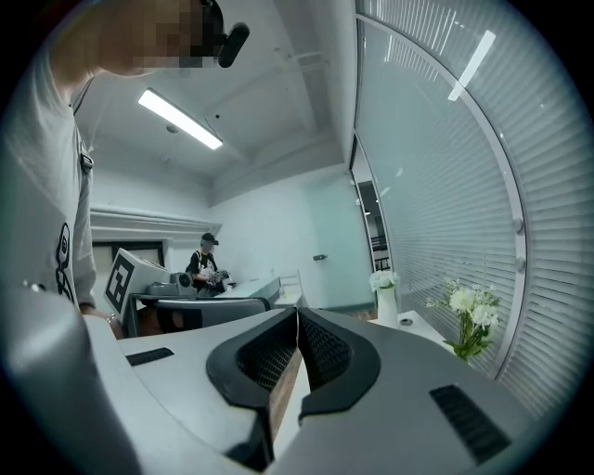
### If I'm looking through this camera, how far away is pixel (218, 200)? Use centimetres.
297.4 cm.

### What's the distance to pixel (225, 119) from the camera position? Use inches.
68.7 in.

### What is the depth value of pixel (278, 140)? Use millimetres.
2647 mm.

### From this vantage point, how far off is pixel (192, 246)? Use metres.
2.553 m.

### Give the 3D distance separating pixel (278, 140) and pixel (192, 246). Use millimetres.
2923 mm.

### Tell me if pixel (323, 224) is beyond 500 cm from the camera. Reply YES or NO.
NO.

